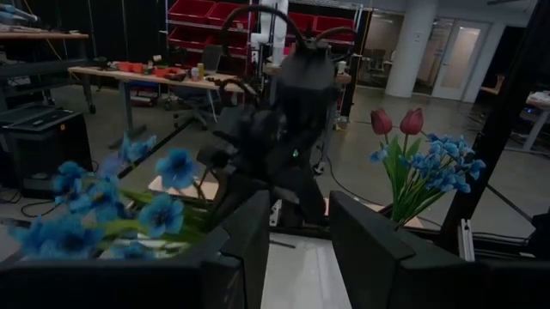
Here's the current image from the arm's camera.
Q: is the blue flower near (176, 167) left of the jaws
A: Yes.
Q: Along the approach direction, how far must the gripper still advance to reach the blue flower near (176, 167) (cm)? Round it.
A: About 10 centimetres along the axis.
